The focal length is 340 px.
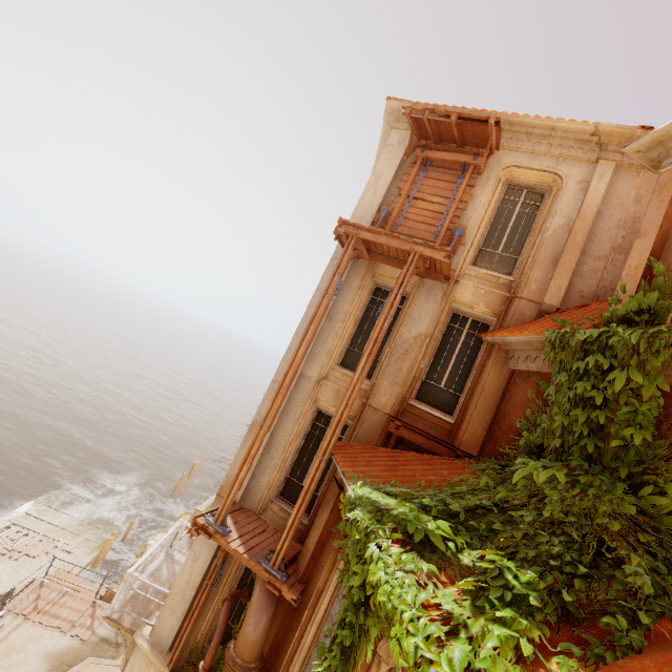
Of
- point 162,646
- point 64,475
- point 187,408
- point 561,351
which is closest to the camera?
point 561,351

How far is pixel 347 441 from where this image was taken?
337 inches

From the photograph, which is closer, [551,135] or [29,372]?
[551,135]

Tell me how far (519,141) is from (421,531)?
9776mm

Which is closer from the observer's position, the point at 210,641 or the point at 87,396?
the point at 210,641

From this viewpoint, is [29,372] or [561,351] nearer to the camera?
[561,351]

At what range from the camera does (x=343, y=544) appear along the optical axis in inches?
241

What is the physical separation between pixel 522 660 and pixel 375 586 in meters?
1.45

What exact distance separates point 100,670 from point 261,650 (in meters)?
10.3

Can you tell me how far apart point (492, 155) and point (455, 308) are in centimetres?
435

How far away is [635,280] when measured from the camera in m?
5.43

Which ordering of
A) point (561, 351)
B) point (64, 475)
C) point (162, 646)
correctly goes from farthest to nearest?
point (64, 475), point (162, 646), point (561, 351)

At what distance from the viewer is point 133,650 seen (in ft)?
27.9

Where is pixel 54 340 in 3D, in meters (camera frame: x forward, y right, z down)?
(75.00, -62.93, 1.05)

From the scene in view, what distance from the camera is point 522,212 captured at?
8.96 meters

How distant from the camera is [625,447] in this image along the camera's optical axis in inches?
178

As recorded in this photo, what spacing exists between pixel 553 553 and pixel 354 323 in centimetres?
668

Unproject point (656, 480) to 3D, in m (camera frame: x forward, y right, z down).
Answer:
(4.13, 3.95, 1.78)

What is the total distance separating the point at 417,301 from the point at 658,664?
7.12 metres

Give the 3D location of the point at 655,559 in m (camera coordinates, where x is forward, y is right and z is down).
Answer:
(3.57, 3.39, 2.37)

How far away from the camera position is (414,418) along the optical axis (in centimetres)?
831

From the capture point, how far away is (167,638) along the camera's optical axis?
27.7ft

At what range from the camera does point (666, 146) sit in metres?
5.90
